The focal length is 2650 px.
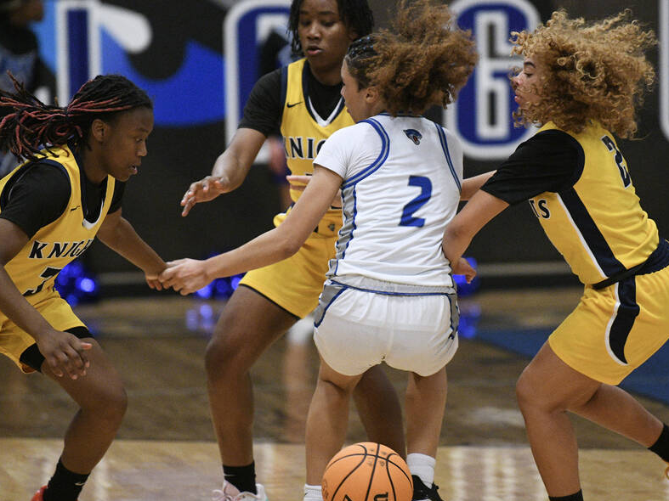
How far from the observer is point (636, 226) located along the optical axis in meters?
8.18

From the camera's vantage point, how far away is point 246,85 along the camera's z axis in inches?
819

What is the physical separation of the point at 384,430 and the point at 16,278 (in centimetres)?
166

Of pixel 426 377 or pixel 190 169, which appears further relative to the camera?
pixel 190 169

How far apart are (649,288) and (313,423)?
1.16m

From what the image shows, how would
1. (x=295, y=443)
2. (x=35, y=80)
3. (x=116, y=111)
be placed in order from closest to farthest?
1. (x=116, y=111)
2. (x=295, y=443)
3. (x=35, y=80)

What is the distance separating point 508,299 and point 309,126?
38.5 ft

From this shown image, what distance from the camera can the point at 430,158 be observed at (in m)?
8.24

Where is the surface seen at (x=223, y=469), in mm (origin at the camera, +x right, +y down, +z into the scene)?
(-403, 791, 9587)

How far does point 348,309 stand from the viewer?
794 centimetres

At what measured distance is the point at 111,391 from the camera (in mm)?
8028

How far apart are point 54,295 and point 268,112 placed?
138 centimetres

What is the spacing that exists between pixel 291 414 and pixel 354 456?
487 cm

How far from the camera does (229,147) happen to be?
9443 mm

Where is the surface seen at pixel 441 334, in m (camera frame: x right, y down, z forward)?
(0.33, 0.25, 8.06)

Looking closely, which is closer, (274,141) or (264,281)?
(264,281)

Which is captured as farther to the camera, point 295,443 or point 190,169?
point 190,169

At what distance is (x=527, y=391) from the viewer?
821cm

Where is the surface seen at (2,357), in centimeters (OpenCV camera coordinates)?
(-206, 66, 1647)

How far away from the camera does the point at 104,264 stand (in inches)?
830

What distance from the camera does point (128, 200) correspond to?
67.9ft

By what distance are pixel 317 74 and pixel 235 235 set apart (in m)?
11.8

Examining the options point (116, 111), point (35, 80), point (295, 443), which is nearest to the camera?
point (116, 111)
